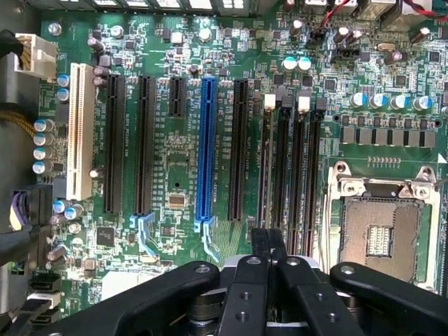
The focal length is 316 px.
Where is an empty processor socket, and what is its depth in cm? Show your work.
Pixel: (383, 228)
Edges: (341, 232), (416, 241)
Span in pixels = √((416 - 341)² + (241 - 232)²) = 76 px
True span ≈ 4.9 cm
Depth = focal length · true span / span in pixels = 316 · 4.9 / 76 = 20.4 cm
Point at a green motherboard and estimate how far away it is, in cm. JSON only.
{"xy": [184, 159], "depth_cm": 21.0}
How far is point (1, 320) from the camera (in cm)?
20.4
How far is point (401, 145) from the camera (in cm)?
20.0
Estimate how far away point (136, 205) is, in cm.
20.2
